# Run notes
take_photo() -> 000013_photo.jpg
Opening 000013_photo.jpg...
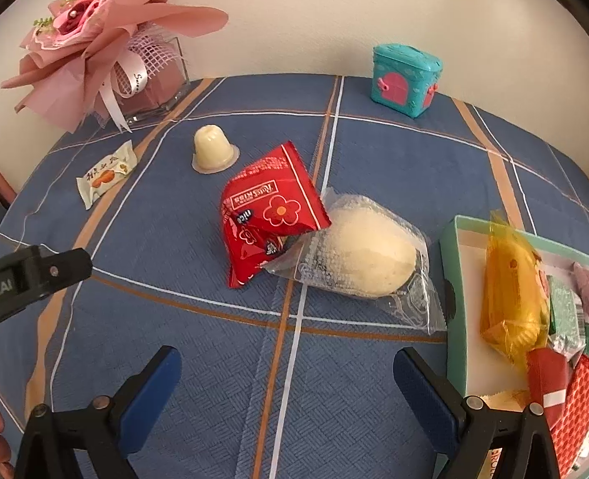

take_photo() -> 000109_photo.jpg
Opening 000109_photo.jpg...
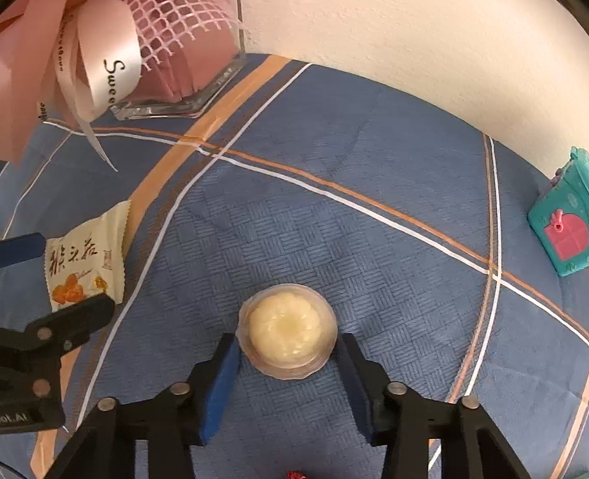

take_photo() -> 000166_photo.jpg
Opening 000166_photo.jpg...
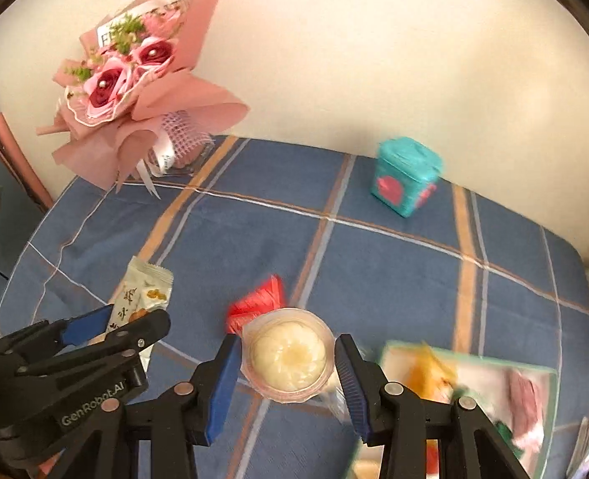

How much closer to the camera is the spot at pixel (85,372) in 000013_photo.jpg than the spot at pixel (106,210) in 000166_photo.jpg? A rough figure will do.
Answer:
26cm.
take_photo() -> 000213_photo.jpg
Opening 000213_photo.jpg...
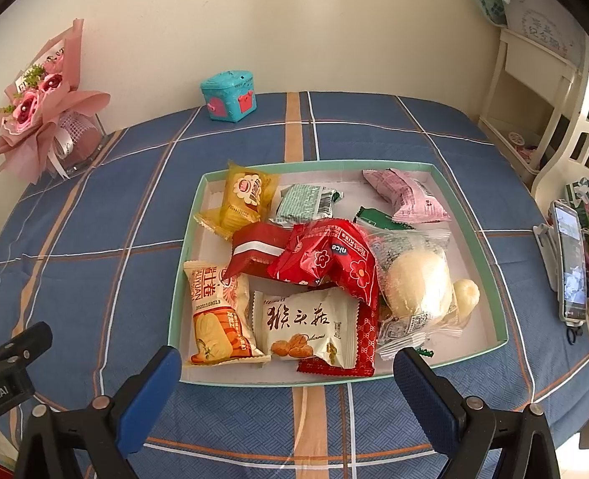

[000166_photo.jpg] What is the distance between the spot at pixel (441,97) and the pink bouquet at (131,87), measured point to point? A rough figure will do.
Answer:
41cm.
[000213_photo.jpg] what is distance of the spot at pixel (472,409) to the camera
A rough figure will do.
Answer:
5cm.
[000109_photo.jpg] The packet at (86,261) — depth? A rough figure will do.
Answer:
11cm.
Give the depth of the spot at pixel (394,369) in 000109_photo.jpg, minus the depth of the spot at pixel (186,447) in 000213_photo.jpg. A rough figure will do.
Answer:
-3cm.
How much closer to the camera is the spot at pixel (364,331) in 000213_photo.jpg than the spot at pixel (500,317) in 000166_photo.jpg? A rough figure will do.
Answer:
9cm.
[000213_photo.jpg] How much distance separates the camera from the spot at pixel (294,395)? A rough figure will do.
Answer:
17cm.
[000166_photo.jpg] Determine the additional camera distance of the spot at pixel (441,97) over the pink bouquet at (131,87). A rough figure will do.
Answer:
9cm.
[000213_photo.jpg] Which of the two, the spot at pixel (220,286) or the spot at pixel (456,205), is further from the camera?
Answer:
The spot at pixel (456,205).
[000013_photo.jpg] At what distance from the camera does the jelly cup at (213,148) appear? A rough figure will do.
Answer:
22cm.
